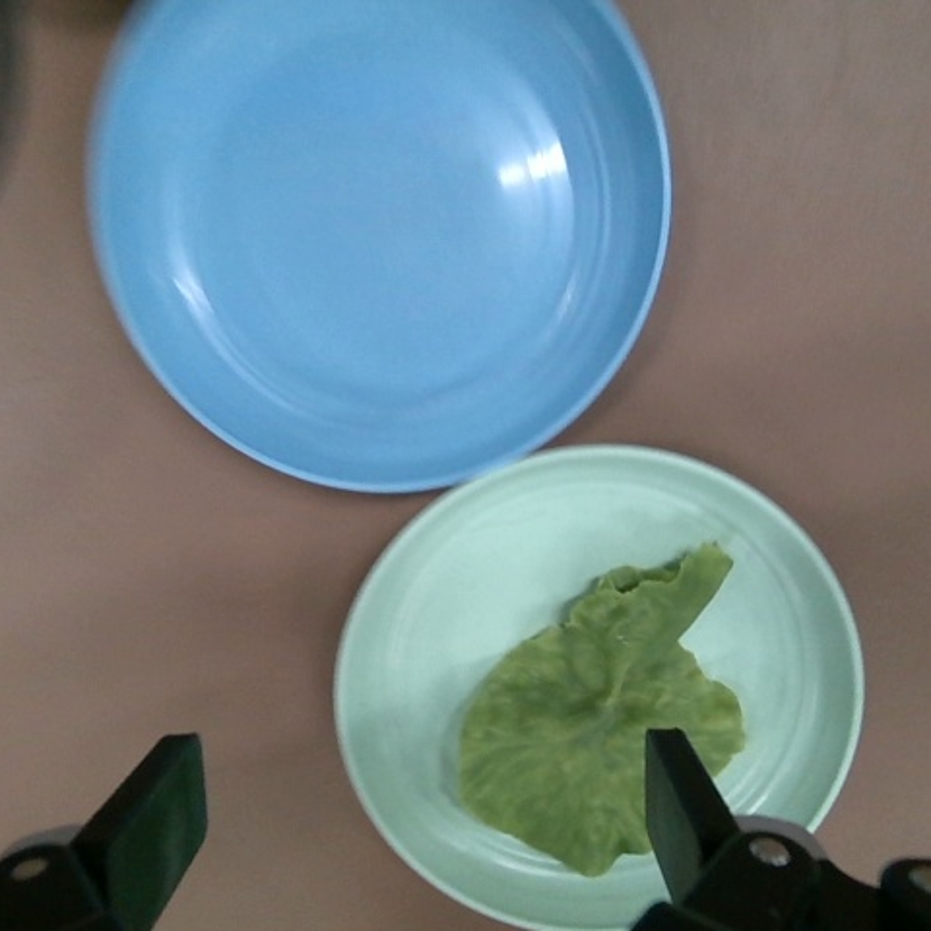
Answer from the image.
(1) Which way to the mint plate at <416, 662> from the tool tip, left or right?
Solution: Left.
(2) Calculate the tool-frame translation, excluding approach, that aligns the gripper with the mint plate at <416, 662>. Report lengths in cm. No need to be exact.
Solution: Left by 1 cm / down by 2 cm.
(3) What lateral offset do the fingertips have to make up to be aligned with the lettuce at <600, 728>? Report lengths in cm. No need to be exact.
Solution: Right by 6 cm.
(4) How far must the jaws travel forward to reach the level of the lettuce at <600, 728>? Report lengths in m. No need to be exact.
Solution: 0.10 m.
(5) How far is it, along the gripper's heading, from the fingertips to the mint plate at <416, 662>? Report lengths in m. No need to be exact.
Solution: 0.10 m.
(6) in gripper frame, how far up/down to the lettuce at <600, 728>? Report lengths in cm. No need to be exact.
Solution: Down by 4 cm.
